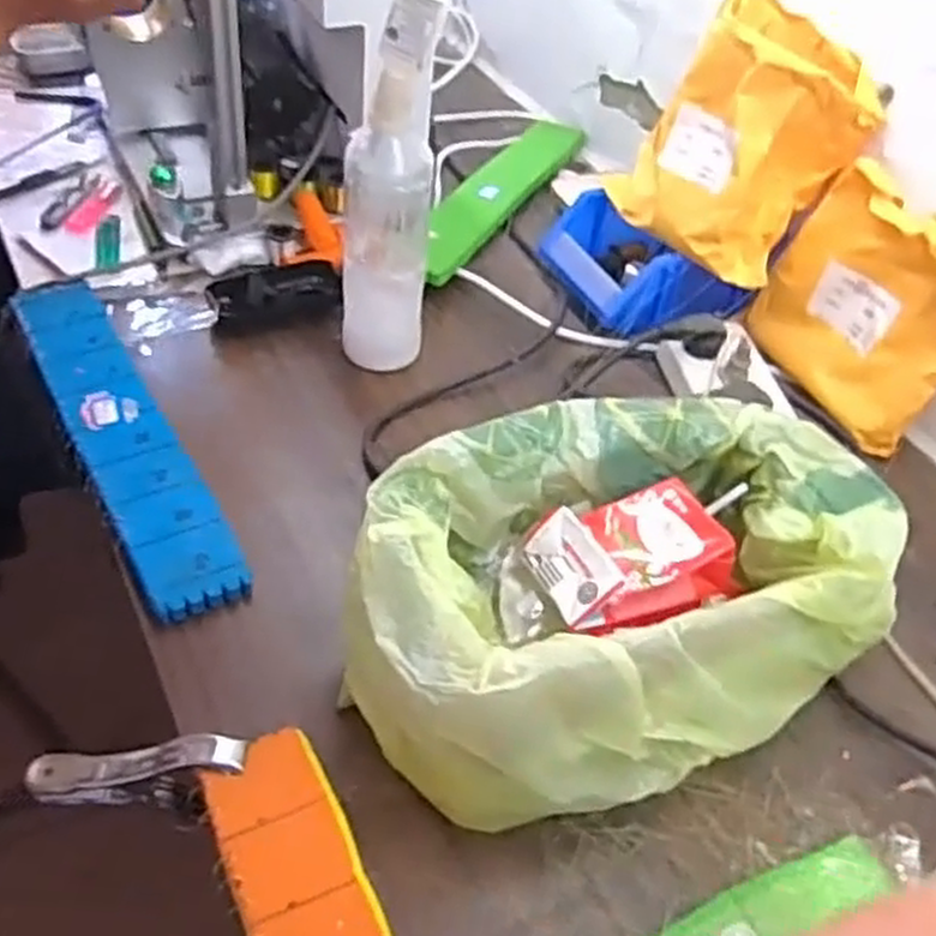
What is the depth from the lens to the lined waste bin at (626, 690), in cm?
53.3
